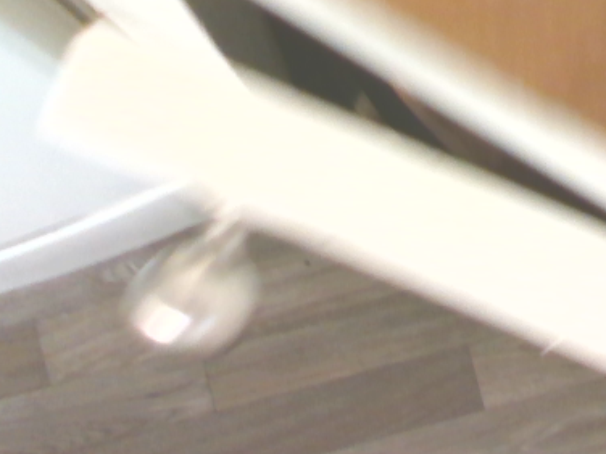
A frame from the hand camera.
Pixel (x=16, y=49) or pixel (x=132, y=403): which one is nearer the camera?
Pixel (x=16, y=49) is nearer the lens.

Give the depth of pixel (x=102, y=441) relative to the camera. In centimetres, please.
Its depth is about 96.7 centimetres.

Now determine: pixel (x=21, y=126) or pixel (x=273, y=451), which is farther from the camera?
I'd go with pixel (x=273, y=451).

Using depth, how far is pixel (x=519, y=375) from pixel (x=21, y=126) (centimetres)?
Just about 63.6 centimetres.

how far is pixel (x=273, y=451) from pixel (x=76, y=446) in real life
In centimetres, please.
Around 18.8 centimetres.

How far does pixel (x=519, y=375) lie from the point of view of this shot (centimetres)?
Its depth is about 94.1 centimetres.

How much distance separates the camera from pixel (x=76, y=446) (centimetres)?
Roughly 96.9 centimetres.

